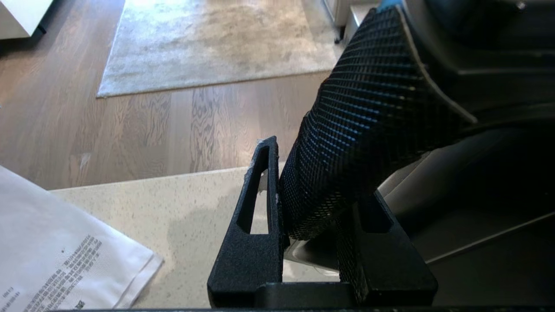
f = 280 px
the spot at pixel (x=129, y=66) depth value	7 ft.
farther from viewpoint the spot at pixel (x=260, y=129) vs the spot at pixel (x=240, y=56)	The spot at pixel (x=240, y=56).
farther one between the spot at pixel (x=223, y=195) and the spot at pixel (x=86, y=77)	The spot at pixel (x=86, y=77).
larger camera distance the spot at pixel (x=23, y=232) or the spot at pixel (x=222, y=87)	The spot at pixel (x=222, y=87).
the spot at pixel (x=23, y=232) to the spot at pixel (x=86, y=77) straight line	6 ft.
